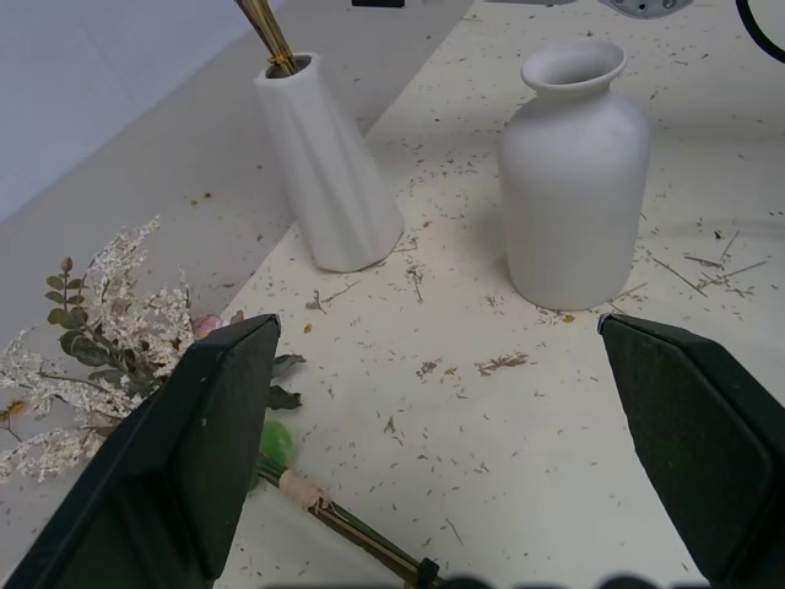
**Question:** Would the tall slim vase at pixel (x=350, y=220) make it through a 2.9 centimeters-wide passage?
**Answer:** No.

**Question:** Looking at this picture, how long is the tall slim vase at pixel (x=350, y=220), in cm? Digits only.
**Answer:** 13.5

